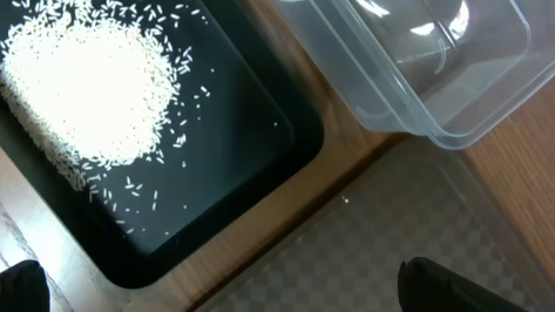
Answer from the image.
> How far apart sideways are the gripper tips and the black tray near column 256, row 134, and in what direction? Round it.
Right: 3 cm
> Is the black tray near column 256, row 134 beyond where the jaws end up after a 50 cm advance along their pointing direction?
No
